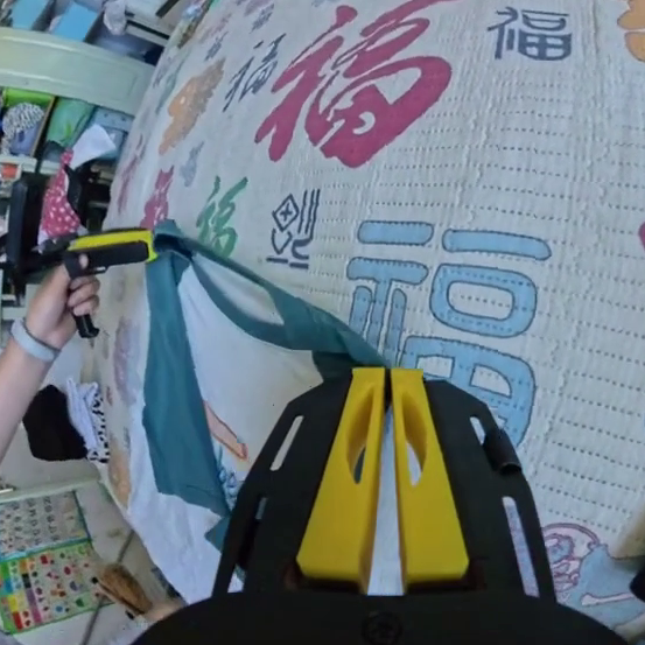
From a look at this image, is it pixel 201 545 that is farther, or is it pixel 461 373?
pixel 201 545

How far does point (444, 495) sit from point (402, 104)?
8.48 inches

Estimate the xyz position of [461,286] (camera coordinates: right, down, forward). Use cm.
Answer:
(6.8, -2.0, 15.3)

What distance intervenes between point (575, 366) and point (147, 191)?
23.18 inches

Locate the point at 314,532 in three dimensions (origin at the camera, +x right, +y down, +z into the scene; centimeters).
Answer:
(-0.3, 4.4, 6.0)

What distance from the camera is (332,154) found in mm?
214

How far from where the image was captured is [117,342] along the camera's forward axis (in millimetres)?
533

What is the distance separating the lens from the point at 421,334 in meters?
0.17

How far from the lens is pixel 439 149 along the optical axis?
165mm

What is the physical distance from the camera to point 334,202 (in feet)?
0.69

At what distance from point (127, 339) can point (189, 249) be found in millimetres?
259

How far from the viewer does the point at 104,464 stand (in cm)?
63.0

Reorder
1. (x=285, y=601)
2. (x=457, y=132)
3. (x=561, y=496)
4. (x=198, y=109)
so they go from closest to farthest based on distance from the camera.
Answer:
1. (x=285, y=601)
2. (x=561, y=496)
3. (x=457, y=132)
4. (x=198, y=109)

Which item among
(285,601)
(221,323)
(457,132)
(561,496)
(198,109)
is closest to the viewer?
(285,601)

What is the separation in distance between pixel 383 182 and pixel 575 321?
13.1cm

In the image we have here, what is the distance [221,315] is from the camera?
0.29m

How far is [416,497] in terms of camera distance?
6.4cm

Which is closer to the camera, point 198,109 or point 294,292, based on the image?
point 294,292

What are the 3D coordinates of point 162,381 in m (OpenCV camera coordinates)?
(-0.184, 0.061, 0.354)

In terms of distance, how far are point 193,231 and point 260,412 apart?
8.44 inches

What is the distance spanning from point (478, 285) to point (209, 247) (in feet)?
0.83

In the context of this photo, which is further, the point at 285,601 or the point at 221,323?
the point at 221,323

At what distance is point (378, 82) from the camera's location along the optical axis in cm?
19.6
